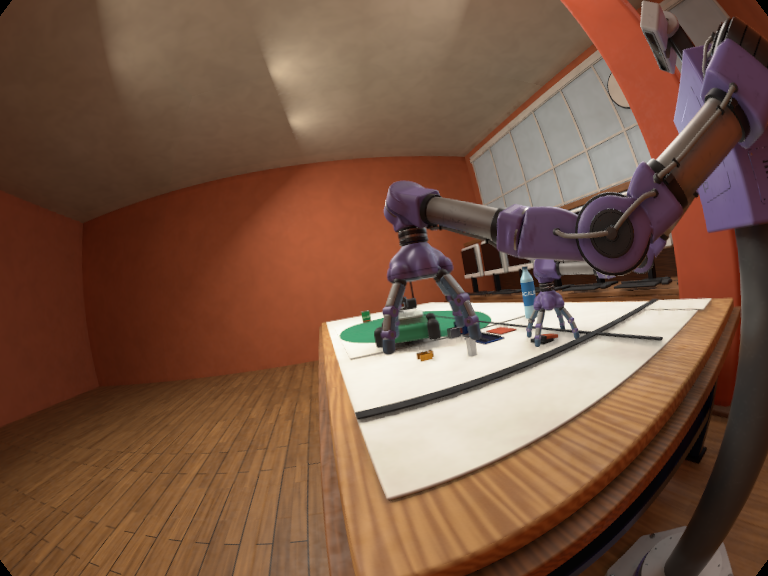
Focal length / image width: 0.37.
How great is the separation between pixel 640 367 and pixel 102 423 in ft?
16.078

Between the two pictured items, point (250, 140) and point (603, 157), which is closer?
point (603, 157)

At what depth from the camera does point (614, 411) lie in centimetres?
38.8

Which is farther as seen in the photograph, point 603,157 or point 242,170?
point 242,170

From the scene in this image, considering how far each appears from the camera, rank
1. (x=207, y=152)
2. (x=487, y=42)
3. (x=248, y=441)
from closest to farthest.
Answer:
(x=248, y=441) → (x=487, y=42) → (x=207, y=152)

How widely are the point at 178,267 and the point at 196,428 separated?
370.5 cm

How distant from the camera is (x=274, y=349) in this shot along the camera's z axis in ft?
16.527

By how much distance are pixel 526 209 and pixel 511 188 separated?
524.0 cm

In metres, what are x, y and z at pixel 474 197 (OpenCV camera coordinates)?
(2.107, -2.107, 6.148)

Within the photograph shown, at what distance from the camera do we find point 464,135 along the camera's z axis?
16.671 feet

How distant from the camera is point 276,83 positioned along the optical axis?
279.3cm

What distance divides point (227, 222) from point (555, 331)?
563.9 cm

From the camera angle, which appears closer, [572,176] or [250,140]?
[572,176]

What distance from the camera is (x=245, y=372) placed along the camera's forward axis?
4840mm

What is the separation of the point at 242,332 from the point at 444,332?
4.558 meters

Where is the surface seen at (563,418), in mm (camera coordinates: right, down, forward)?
(347, 252, 431)

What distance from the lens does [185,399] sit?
3.281 meters

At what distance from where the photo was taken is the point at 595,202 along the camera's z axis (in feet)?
0.867

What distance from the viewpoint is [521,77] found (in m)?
3.137

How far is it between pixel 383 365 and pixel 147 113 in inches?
168.09

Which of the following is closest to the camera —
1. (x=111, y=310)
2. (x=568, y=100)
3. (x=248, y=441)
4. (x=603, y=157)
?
(x=248, y=441)

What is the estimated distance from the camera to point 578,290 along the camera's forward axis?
7.568ft

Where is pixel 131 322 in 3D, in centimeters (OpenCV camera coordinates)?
(-536.3, 73.3, 430.8)
